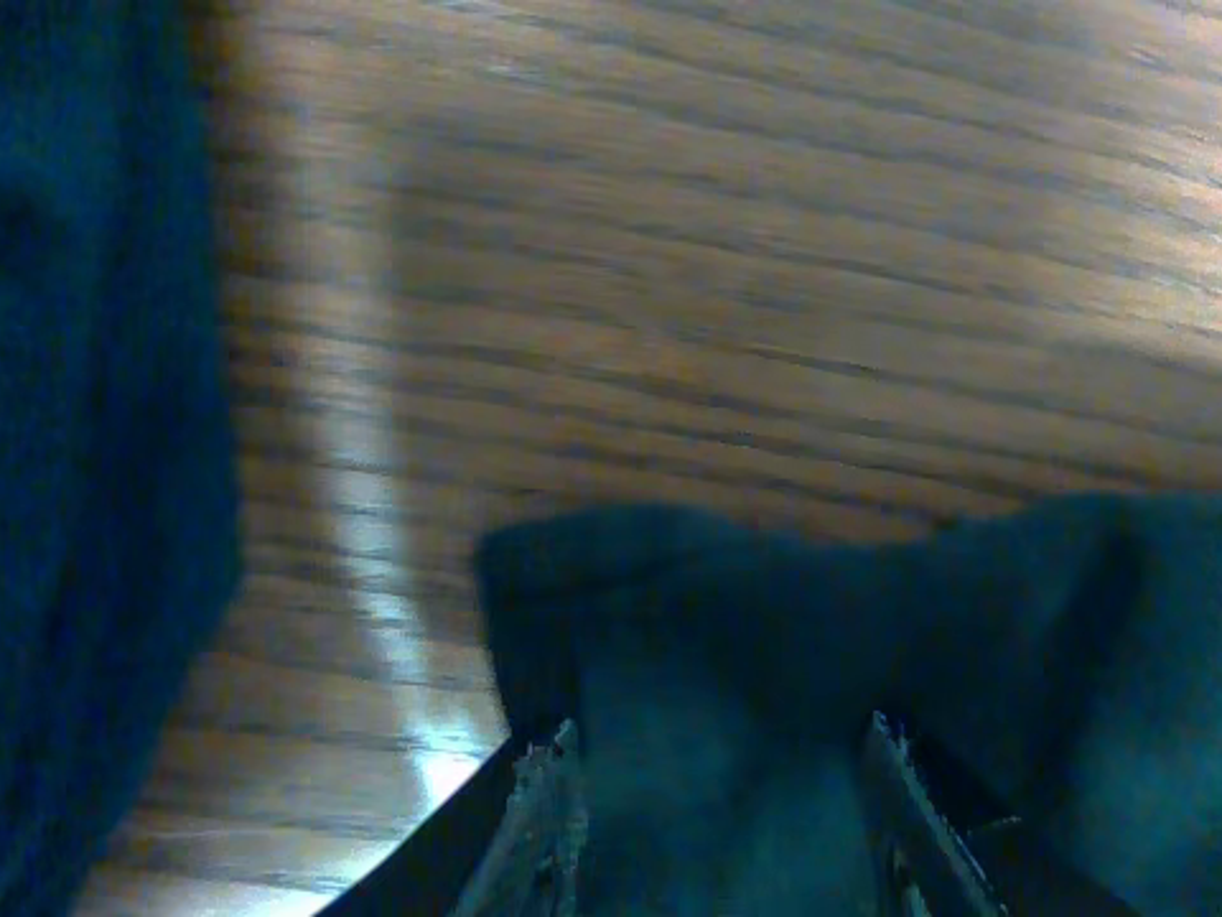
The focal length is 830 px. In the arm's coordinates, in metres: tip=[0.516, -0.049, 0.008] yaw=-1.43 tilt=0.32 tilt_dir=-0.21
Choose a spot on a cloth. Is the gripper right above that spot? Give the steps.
Cloth: at (70, 487)
Where the gripper would land: (707, 711)
Error right in the picture ≈ -0.061 m
Error up in the picture ≈ 0.033 m
Picture right, in the arm's axes = (cos(yaw), sin(yaw)) = (cos(-1.43), sin(-1.43)) = (0.140, -0.990)
Picture up, in the arm's axes = (-sin(yaw), cos(yaw)) = (0.990, 0.140)
Move = error right × picture right + error up × picture up = -0.061 × (0.140, -0.990) + 0.033 × (0.990, 0.140) = (0.024, 0.065) m
Goal = tip + move = (0.516, -0.049) + (0.024, 0.065) = (0.540, 0.016) m
Distance to move = √(0.024² + 0.065²) = 0.069 m
Lined up (within 0.02 m)? 0.069 ≥ 0.02, so no
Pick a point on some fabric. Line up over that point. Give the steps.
Fabric: at (1218, 673)
Where the gripper would land: (707, 711)
Error right in the picture ≈ 0.063 m
Error up in the picture ≈ 0.006 m
Picture right, in the arm's axes = (cos(yaw), sin(yaw)) = (cos(-1.43), sin(-1.43)) = (0.140, -0.990)
Picture up, in the arm's axes = (-sin(yaw), cos(yaw)) = (0.990, 0.140)
Move = error right × picture right + error up × picture up = 0.063 × (0.140, -0.990) + 0.006 × (0.990, 0.140) = (0.015, -0.062) m
Goal = tip + move = (0.516, -0.049) + (0.015, -0.062) = (0.531, -0.111) m
Distance to move = √(0.015² + (-0.062)²) = 0.064 m
Lined up before moving (within 0.02 m)? 0.064 ≥ 0.02, so no
